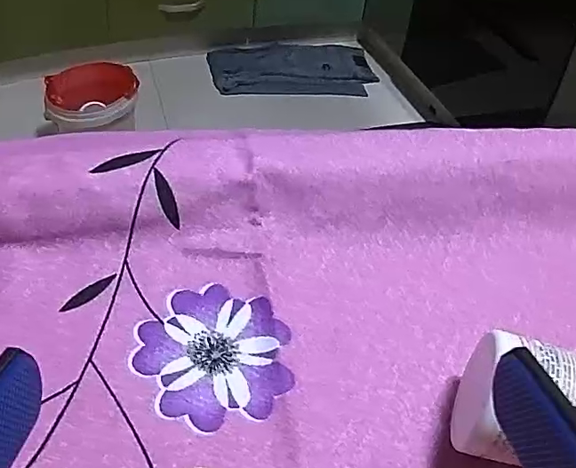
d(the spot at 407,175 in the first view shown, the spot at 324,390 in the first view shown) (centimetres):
12
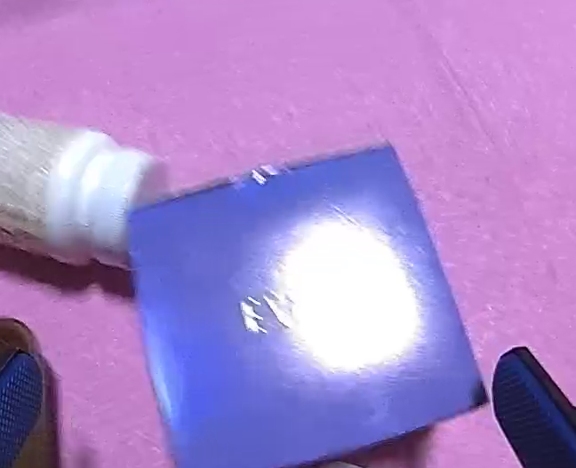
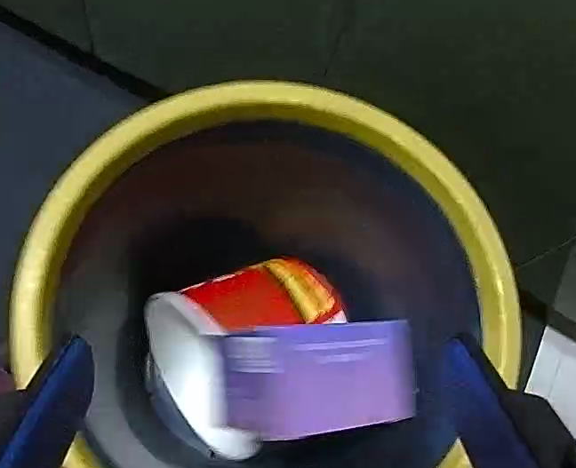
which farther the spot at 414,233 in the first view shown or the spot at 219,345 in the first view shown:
spot at 414,233 in the first view shown
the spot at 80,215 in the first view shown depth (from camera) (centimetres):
24
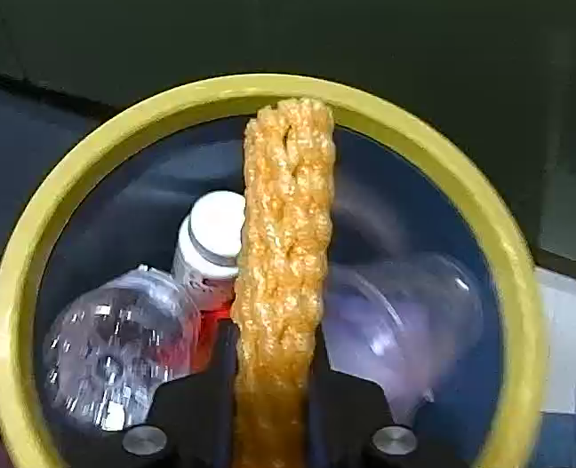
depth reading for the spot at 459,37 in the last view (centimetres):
51
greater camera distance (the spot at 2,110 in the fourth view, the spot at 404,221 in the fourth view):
spot at 2,110 in the fourth view
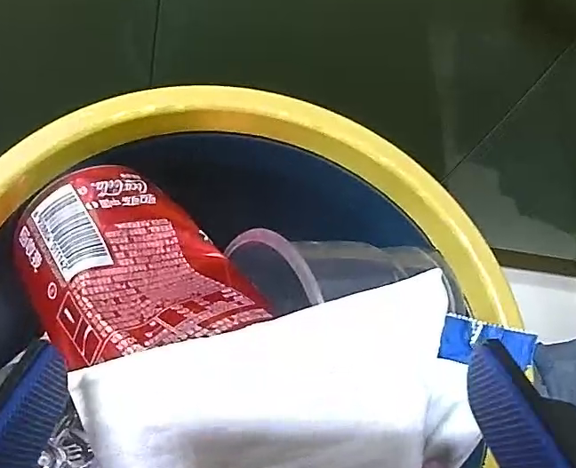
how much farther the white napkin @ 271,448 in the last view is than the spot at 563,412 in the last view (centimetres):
5
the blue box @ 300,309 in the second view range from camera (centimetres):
12
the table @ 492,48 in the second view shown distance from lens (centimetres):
23
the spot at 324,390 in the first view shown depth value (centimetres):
21
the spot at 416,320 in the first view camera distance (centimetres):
23
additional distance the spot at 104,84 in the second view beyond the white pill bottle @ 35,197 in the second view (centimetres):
6
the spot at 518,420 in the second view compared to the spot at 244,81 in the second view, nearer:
spot at 518,420 in the second view
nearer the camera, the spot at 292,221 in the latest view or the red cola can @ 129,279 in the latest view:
red cola can @ 129,279 in the latest view
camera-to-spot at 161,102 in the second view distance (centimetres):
22
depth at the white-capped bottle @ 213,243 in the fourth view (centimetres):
29
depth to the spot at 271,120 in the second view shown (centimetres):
22
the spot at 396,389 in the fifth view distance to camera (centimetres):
15
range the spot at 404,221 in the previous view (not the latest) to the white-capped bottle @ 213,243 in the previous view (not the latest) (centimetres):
10
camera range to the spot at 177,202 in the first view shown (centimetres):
25
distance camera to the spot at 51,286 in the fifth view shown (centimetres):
17
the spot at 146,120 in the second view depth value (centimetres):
22
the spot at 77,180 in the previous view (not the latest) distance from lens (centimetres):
22
